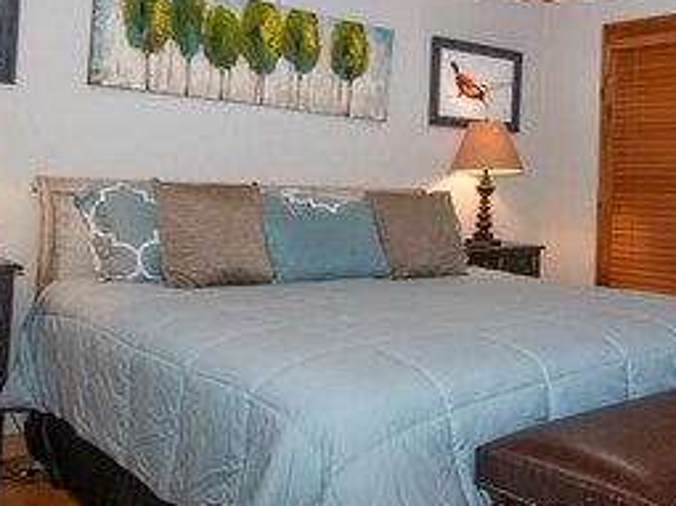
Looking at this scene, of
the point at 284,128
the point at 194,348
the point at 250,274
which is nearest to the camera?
the point at 194,348

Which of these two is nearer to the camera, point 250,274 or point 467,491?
point 467,491

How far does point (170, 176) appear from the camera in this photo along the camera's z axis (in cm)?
380

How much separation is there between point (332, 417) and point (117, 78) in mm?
2414

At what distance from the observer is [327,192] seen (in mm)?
3898

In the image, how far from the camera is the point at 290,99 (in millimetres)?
4054

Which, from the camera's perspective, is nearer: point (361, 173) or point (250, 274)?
point (250, 274)

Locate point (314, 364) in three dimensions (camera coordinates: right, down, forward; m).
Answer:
(-0.04, 0.23, 1.84)

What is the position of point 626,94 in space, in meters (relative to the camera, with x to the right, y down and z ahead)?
(1.71, -0.94, 4.56)

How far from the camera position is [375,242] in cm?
346

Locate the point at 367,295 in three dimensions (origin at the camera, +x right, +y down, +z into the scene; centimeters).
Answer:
(11, 14, 286)

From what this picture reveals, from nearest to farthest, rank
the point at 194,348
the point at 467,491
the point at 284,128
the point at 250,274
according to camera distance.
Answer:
the point at 467,491 < the point at 194,348 < the point at 250,274 < the point at 284,128

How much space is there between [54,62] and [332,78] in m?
1.27

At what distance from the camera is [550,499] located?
1.61 meters

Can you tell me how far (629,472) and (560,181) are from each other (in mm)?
3685

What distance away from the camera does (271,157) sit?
159 inches

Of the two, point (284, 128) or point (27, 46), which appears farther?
point (284, 128)

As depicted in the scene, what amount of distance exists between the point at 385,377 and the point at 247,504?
359 millimetres

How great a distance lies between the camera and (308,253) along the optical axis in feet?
10.7

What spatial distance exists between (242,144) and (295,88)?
15.1 inches

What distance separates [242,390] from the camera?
73.5 inches

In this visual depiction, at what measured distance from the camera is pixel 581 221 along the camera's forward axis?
16.0ft

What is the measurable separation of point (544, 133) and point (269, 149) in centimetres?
196
